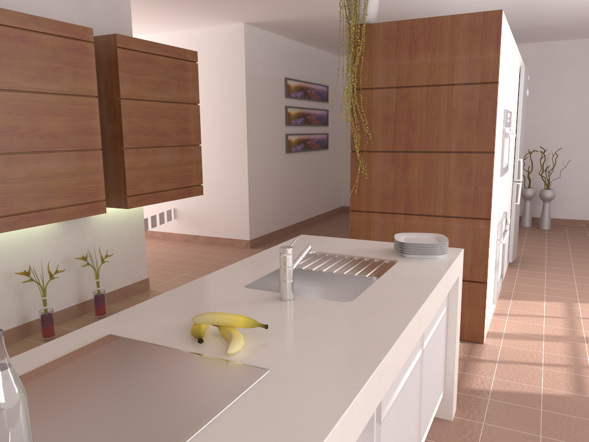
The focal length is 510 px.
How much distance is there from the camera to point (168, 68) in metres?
3.94

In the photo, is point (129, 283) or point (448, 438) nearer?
point (448, 438)

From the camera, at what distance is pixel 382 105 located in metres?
3.26

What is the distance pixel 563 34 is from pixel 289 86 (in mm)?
3486

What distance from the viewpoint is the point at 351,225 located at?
137 inches

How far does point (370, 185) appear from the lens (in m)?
3.38

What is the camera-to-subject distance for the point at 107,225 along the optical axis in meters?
3.97

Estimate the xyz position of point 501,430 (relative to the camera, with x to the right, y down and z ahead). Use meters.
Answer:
(0.93, 0.94, 2.30)

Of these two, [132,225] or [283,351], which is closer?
[283,351]

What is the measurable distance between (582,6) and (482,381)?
13.4ft

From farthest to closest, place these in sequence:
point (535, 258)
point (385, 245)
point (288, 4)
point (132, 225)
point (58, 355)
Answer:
point (535, 258) > point (288, 4) > point (132, 225) > point (385, 245) > point (58, 355)

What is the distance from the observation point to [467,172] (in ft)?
10.2

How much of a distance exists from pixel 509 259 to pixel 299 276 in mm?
3574

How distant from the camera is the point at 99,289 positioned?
3723 millimetres

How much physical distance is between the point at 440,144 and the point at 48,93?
2384mm

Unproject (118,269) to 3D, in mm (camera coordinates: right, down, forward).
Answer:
(-1418, 391, 4103)

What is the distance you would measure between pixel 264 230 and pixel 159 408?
5.24 metres

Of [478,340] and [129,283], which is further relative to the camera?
[129,283]

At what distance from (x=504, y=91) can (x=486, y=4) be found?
1932 millimetres

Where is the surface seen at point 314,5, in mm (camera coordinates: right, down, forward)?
(186, -2018, 4779)

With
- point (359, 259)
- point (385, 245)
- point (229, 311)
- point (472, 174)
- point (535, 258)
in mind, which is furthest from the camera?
point (535, 258)

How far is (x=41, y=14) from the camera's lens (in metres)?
3.34

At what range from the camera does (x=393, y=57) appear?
318cm
